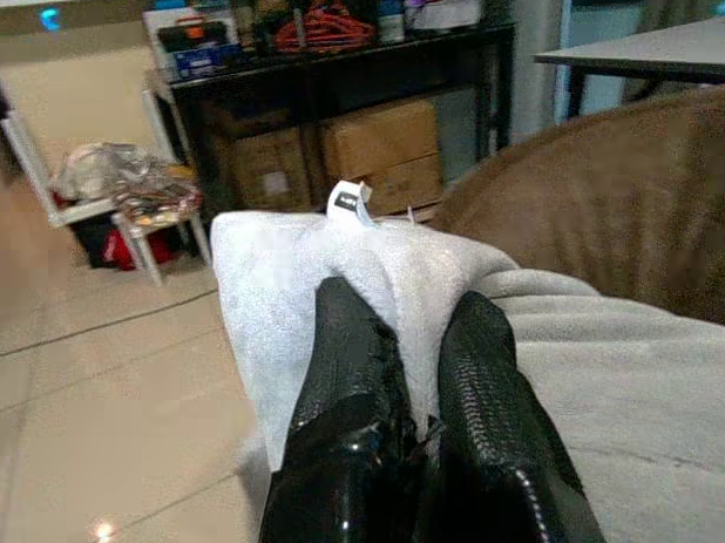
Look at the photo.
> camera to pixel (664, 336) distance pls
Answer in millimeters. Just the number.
110
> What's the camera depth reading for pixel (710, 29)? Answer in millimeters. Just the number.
1006
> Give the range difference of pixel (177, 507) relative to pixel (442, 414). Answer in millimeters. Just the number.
926
